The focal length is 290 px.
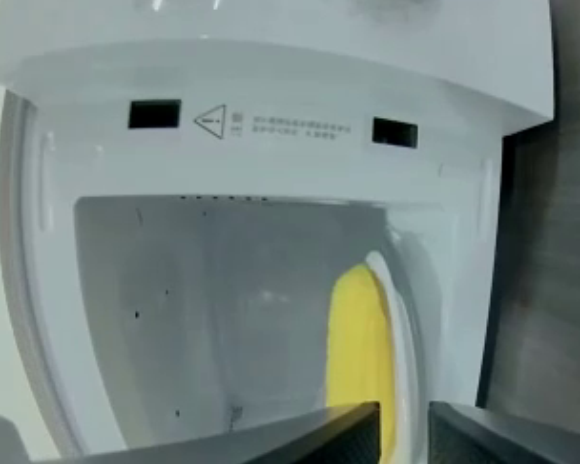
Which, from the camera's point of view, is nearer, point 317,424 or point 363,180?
point 317,424

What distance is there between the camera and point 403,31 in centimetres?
9.0

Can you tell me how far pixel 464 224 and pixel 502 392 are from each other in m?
0.107

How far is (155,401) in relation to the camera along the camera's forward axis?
0.249 meters

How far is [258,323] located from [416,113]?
0.324 meters

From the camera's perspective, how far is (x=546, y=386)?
0.089m

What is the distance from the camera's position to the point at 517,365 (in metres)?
0.111

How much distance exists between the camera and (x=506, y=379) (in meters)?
0.119

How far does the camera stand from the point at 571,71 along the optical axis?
0.084m

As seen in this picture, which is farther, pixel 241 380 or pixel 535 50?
pixel 241 380

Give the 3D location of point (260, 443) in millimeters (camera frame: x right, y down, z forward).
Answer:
(-12, 55, 69)

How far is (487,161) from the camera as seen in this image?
4.65 inches

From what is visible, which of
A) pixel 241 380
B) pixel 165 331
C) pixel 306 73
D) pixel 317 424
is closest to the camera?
pixel 317 424

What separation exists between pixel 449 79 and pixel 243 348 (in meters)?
0.374

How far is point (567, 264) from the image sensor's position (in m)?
0.087

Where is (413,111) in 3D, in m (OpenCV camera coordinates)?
(0.048, -0.053, 0.111)
